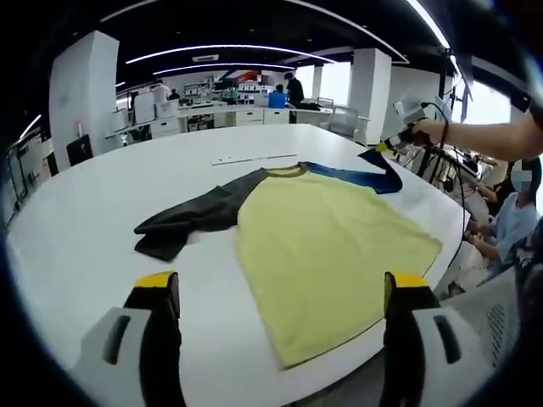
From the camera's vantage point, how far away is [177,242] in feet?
0.824

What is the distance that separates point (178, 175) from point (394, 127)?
540.6cm

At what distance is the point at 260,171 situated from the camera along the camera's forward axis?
0.468 meters

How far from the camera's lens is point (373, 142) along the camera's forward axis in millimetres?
4043

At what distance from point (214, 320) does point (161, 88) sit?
14.572 feet

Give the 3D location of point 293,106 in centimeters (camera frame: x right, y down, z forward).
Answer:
(23.1, -150.0, 260.4)

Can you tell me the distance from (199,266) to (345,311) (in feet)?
0.674

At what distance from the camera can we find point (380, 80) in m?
3.133

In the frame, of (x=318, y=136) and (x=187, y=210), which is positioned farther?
(x=318, y=136)

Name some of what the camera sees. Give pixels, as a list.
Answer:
- white table [102, 203]

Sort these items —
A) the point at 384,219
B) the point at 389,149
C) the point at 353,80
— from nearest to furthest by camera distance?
the point at 384,219
the point at 389,149
the point at 353,80

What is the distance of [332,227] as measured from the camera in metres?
0.311

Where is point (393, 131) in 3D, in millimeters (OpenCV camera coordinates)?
(3240, -1937, 4101)

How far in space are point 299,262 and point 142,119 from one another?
8.051 feet

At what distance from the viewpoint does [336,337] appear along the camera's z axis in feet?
0.495

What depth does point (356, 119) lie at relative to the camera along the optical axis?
2.515m

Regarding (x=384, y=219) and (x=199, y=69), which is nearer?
(x=384, y=219)

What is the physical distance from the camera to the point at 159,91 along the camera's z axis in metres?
2.751
